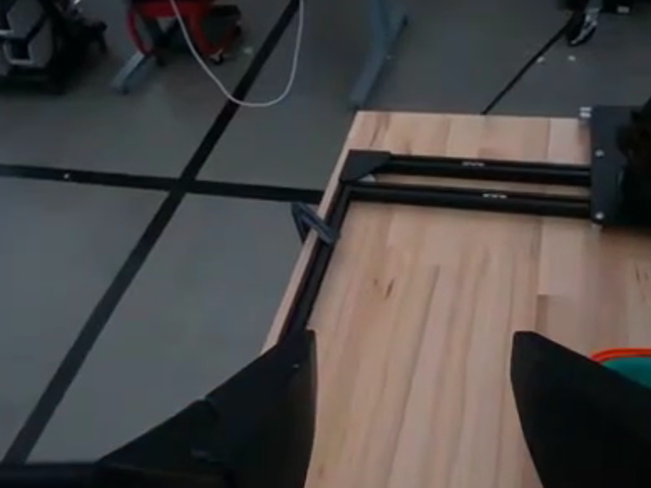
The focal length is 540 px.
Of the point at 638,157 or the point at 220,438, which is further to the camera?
the point at 638,157

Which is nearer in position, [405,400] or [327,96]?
[405,400]

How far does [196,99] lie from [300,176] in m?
0.83

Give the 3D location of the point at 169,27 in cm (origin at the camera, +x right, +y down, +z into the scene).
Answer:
(-81.5, -114.3, 296.6)

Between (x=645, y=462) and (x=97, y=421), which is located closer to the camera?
(x=645, y=462)

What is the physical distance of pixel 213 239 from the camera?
1995 millimetres

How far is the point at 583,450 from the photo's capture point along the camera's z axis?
7.5cm

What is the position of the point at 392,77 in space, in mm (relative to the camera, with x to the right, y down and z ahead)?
(300, -735, 2409)

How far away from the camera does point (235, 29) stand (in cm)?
297.9

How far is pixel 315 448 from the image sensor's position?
1.737 ft

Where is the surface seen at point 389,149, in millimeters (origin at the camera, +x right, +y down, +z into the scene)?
(93, -136, 786)

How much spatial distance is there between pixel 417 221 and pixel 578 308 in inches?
8.81

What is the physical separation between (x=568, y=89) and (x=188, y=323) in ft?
5.59

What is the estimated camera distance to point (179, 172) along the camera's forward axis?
228.6 cm

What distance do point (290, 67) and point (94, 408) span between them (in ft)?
5.80

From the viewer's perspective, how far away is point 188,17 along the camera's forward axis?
276.7cm

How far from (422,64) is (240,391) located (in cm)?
253.5

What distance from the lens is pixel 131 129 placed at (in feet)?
8.42

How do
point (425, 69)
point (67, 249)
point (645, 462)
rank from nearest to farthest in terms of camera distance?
point (645, 462) < point (67, 249) < point (425, 69)

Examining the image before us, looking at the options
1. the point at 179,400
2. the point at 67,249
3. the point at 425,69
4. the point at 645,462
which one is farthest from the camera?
the point at 425,69

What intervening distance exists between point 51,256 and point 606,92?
2.22 metres

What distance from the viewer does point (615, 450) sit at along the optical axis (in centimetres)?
6.6

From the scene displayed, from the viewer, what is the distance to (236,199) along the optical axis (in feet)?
6.95
